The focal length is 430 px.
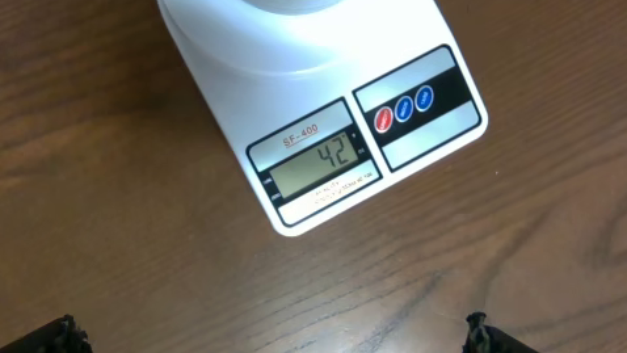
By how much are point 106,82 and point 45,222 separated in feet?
0.317

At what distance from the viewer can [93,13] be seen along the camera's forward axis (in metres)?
0.267

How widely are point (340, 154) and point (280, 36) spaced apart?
7.6 cm

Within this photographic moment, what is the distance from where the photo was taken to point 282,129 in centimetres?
25.5

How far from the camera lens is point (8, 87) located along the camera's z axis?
0.256 meters

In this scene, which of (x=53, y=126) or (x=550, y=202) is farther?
(x=550, y=202)

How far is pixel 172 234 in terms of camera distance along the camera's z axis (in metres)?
0.261

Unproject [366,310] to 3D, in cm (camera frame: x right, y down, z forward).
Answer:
(3.4, 8.6, 27.3)

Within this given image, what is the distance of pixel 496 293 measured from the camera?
285 millimetres

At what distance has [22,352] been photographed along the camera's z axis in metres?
0.073

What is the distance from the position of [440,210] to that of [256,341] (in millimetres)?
146

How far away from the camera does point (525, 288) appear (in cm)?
28.8

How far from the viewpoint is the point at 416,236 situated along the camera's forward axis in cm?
28.1

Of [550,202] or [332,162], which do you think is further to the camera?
[550,202]

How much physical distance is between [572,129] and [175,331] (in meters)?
0.294

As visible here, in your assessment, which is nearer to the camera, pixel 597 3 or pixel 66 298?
pixel 66 298

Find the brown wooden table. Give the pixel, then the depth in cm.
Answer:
(13, 185), 25.1 cm

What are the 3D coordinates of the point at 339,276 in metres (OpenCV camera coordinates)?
(0.016, 0.064, 0.272)
